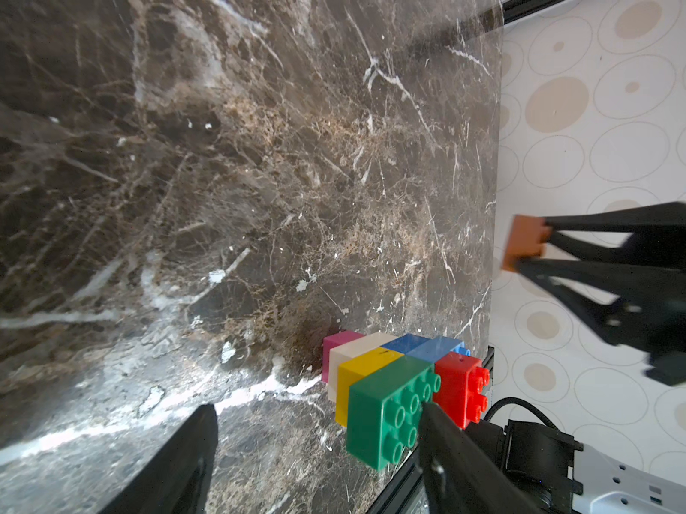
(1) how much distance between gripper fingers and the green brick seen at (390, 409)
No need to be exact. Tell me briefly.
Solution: About 5 cm.
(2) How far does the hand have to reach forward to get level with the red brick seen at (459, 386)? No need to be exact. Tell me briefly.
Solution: Around 6 cm to go.
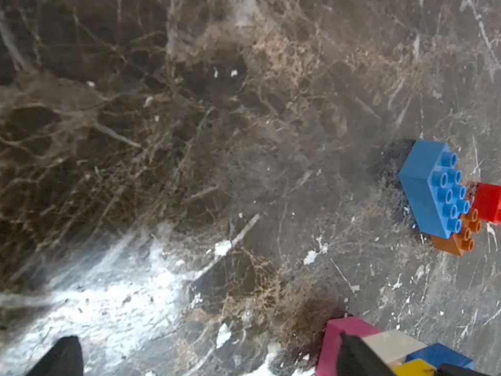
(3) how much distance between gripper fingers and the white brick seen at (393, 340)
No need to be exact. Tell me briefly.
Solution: About 15 cm.
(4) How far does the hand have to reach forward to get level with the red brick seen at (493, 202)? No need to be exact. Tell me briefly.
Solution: Around 20 cm to go.
